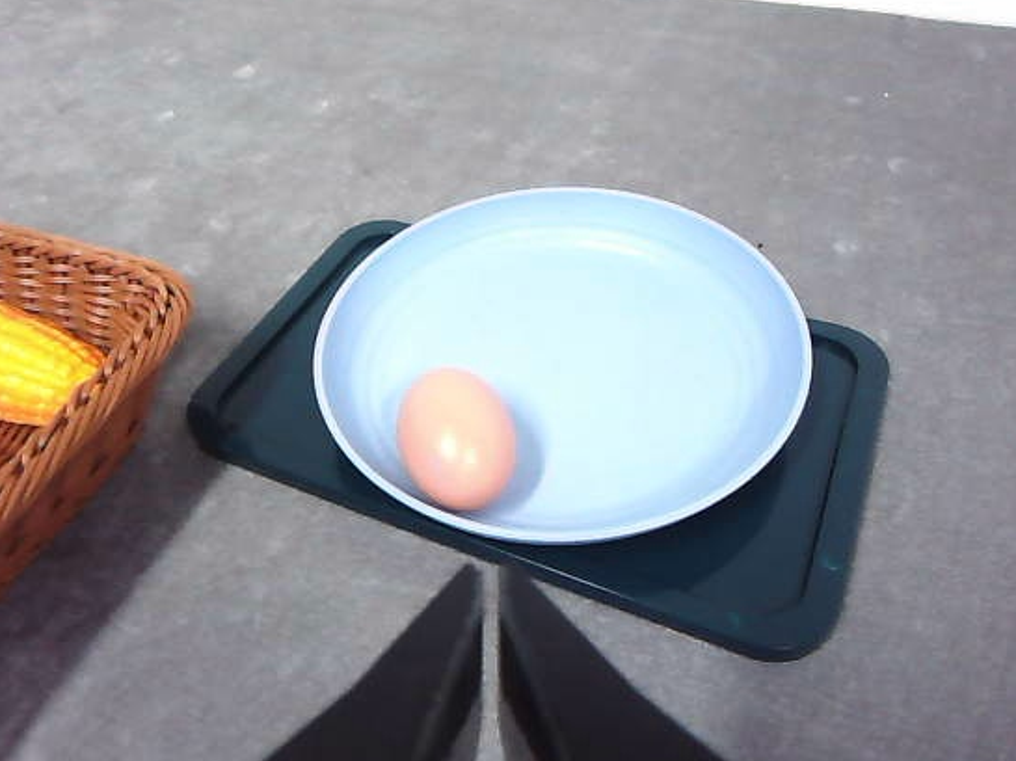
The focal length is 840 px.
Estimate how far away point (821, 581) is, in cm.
28.4
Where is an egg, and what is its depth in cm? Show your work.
Position in the image: (456, 434)
Opposite edges: (455, 369), (455, 508)
Size in the image = 508 - 369 = 139 px
True size ≈ 5.2 cm
Distance from the camera = focal length × true size / size in the image = 840 × 5.2 / 139 = 31.4 cm
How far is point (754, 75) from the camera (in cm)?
53.8
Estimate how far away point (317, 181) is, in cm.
48.4
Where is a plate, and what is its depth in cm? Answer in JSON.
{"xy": [639, 337], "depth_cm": 36.6}
